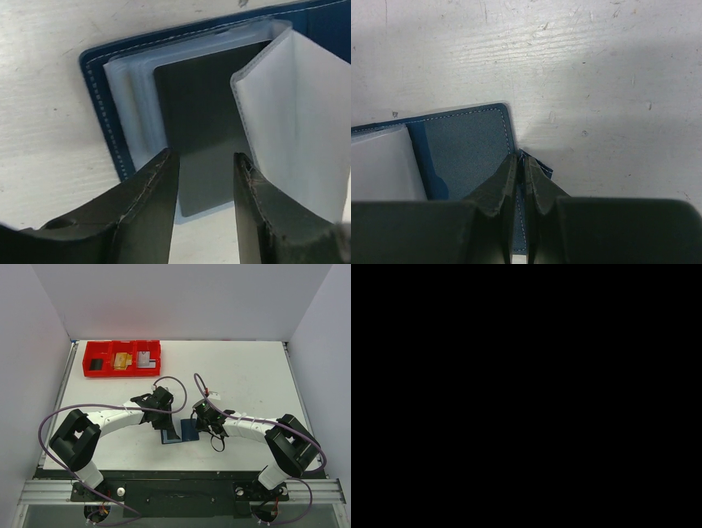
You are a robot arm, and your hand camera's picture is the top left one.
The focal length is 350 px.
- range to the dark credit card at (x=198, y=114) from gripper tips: 0.03 m
